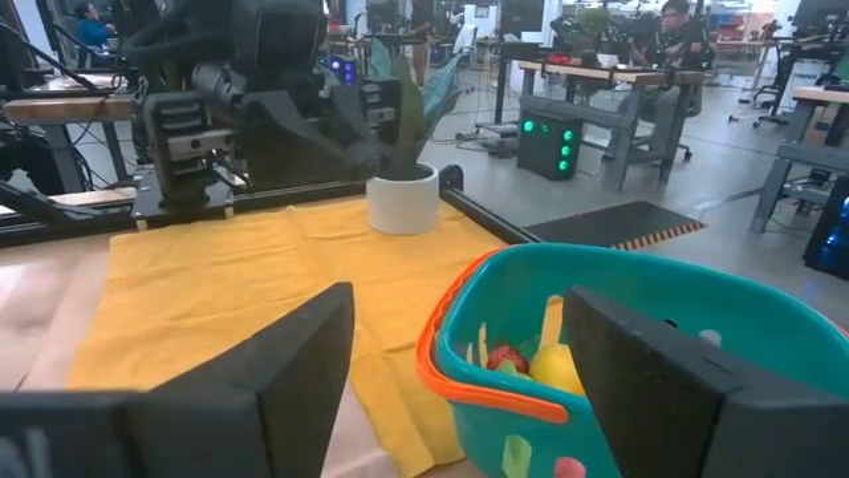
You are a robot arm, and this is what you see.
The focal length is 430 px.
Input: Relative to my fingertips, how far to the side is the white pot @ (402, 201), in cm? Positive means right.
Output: -3.6
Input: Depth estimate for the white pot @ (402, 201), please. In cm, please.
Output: 54.6
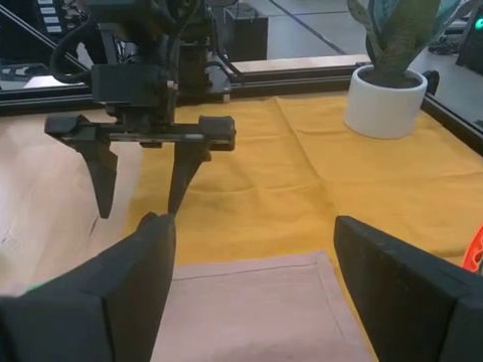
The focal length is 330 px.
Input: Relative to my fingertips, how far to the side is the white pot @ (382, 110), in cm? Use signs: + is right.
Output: 19.6
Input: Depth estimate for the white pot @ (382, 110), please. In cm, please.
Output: 43.6
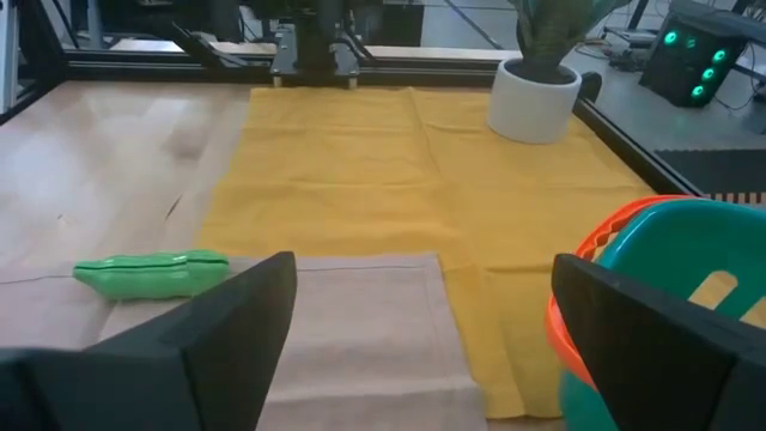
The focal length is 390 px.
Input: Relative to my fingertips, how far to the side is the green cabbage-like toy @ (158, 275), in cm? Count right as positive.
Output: -15.6
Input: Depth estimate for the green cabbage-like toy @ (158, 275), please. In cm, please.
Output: 25.2
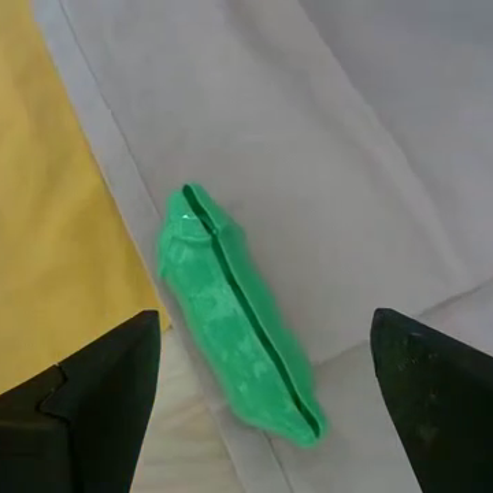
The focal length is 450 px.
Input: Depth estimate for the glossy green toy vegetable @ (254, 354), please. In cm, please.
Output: 14.3
